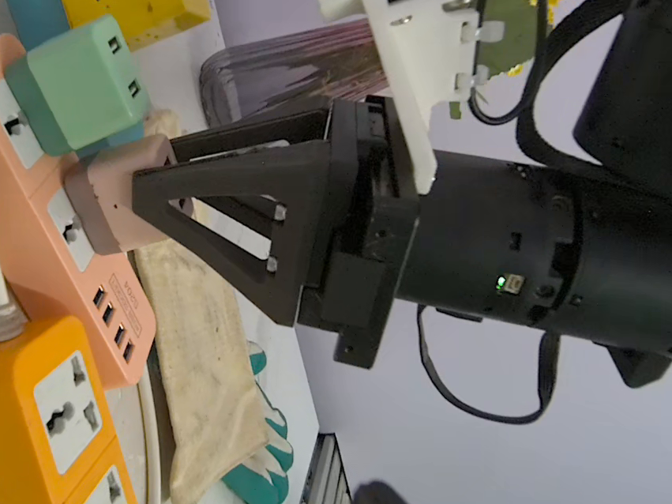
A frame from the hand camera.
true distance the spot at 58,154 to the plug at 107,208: 31 millimetres
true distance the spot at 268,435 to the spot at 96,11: 322 millimetres
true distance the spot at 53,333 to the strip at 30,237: 39 millimetres
